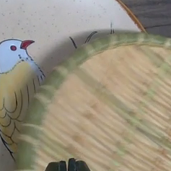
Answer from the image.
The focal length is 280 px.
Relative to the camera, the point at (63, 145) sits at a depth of 154 millimeters.
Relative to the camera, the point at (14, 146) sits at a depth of 157 millimeters.
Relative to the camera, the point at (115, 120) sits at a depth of 175 millimeters.
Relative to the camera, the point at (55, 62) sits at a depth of 180 millimeters.
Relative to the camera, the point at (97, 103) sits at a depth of 171 millimeters.
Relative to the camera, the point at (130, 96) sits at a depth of 185 millimeters.
